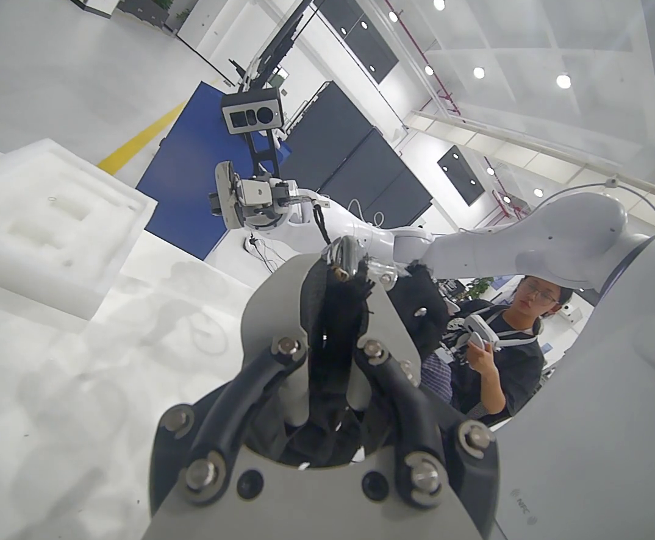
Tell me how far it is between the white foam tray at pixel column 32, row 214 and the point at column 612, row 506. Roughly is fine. Roughly 0.7 m.
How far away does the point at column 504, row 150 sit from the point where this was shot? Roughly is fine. Roughly 6.1 m.
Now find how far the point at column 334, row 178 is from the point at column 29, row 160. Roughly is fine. Roughly 3.7 m.
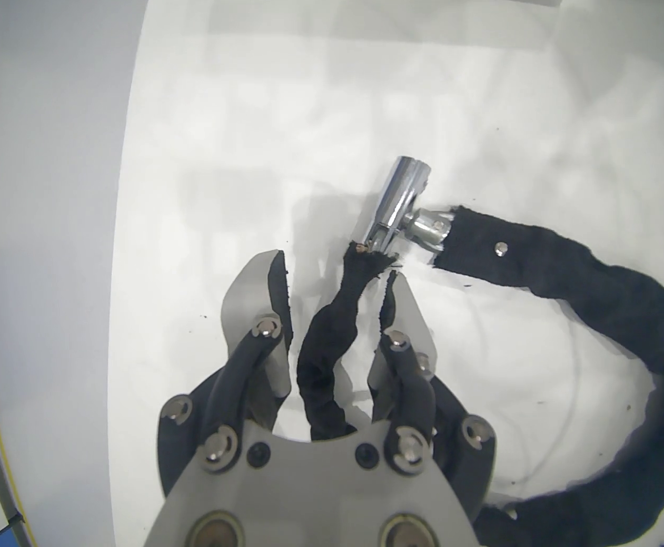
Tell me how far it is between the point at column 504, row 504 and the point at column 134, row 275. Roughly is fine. Roughly 0.3 m.
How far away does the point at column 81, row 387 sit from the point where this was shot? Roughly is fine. Roughly 0.2 m.
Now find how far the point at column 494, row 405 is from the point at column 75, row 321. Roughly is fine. Roughly 0.3 m.
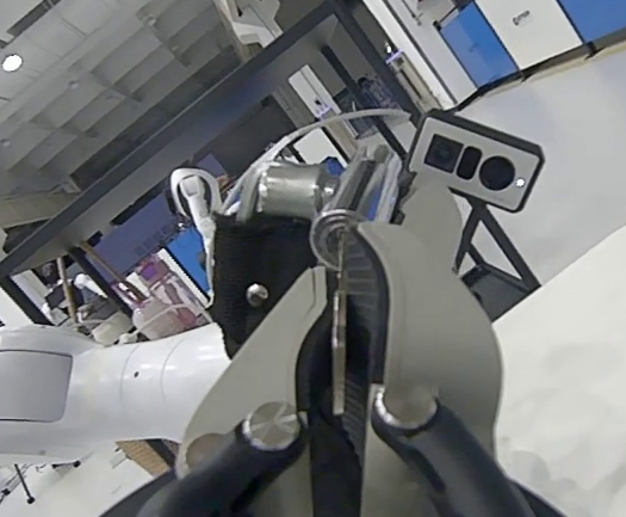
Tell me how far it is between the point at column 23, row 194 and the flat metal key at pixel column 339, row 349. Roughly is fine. Roughly 7.9 m.
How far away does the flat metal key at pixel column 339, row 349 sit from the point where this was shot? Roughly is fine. Roughly 0.1 m.
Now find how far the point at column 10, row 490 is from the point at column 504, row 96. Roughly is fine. Roughly 5.9 m.
